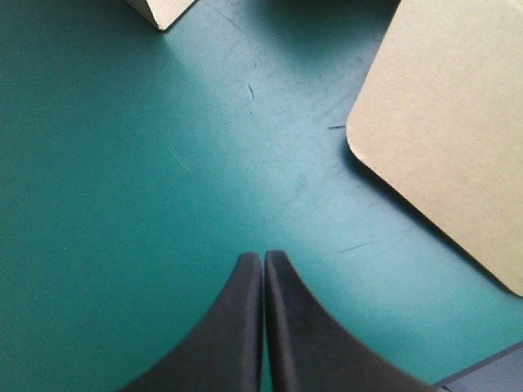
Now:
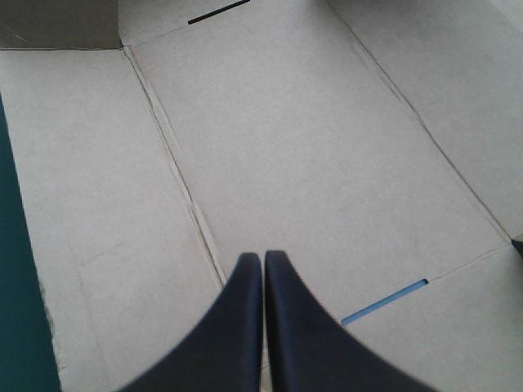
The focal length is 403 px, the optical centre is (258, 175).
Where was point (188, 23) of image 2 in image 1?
out of view
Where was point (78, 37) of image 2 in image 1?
out of view
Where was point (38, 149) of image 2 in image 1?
out of view
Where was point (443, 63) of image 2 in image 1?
out of view
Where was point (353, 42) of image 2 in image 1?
out of view
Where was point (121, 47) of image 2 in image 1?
out of view
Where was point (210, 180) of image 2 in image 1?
[197, 49]
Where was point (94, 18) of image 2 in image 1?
out of view
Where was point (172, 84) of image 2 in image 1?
out of view
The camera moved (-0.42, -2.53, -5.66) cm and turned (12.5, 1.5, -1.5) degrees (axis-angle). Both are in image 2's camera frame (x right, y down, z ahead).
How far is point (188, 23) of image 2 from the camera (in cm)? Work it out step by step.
In image 1: out of view, so can't triangulate
Depth ≈ 36.3 cm
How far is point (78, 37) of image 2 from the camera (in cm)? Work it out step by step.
In image 1: out of view, so can't triangulate
Depth ≈ 33.6 cm
